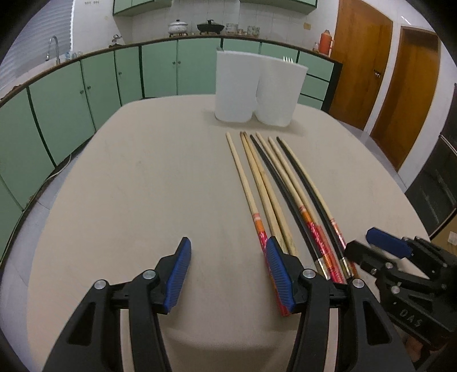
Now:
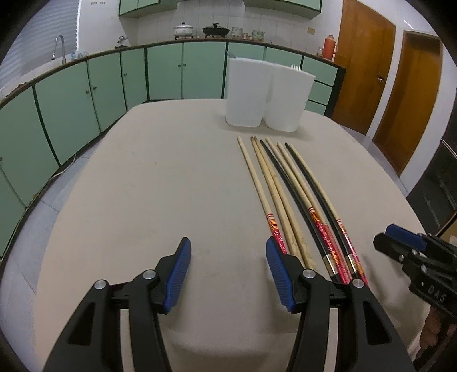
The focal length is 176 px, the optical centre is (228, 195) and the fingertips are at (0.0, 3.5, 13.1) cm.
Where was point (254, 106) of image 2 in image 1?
[244, 101]
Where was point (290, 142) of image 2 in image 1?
[282, 137]
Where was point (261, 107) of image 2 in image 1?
[252, 101]
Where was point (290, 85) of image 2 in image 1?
[281, 78]
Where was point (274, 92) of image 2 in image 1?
[265, 86]
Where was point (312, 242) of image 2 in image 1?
[303, 245]
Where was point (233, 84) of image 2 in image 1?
[221, 78]
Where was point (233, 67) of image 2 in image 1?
[221, 60]
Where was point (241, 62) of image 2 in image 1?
[229, 55]
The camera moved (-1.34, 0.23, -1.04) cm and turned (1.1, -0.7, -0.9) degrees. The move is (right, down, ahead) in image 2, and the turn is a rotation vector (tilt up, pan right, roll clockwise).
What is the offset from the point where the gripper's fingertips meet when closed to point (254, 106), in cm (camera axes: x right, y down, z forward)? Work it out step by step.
In image 1: (244, 101)
Lens distortion: too large to triangulate
Estimated depth ≈ 27.2 cm
Right of the camera ≈ 4.4 cm
Down from the camera ≈ -15.1 cm
From the fingertips = (right, down, depth) − fingertips = (4.4, -15.1, 27.2) − (0.0, 3.5, 13.1) = (4.4, -18.6, 14.1) cm
Between the fingers? no
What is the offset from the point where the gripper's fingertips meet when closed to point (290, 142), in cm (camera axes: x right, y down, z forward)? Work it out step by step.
In image 1: (282, 137)
Lens distortion: small
Without the rotation = (282, 137) rotated by (-1.1, 0.7, 0.9) degrees = (285, 141)
Shift in x = 285 − 290 = -5 px, too small to triangulate
Estimated depth ≈ 28.0 cm
Right of the camera ≈ 10.7 cm
Down from the camera ≈ -9.0 cm
From the fingertips = (right, down, depth) − fingertips = (10.7, -9.0, 28.0) − (0.0, 3.5, 13.1) = (10.7, -12.5, 14.9) cm
Between the fingers? no
